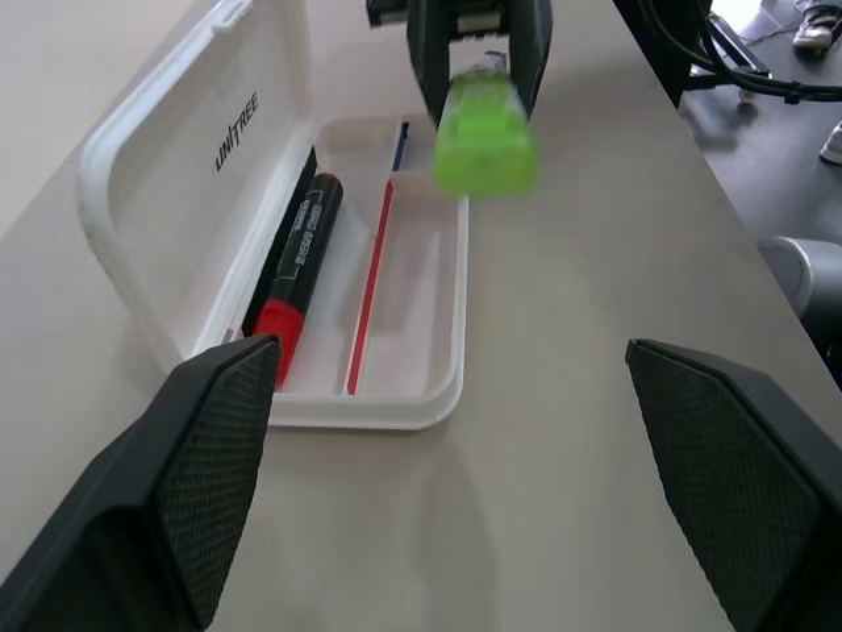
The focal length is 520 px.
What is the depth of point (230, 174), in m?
0.22
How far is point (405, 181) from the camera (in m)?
0.28
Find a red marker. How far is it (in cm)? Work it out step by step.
Pixel: (284, 310)
Edge pixels: (277, 271), (314, 284)
Apparent size = √((314 - 277)² + (284 - 271)²) = 39 px
Actual size ≈ 1.8 cm
Distance from the camera = focal length × actual size / apparent size = 520 × 1.8 / 39 = 24.0 cm
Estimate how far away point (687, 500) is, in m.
0.08
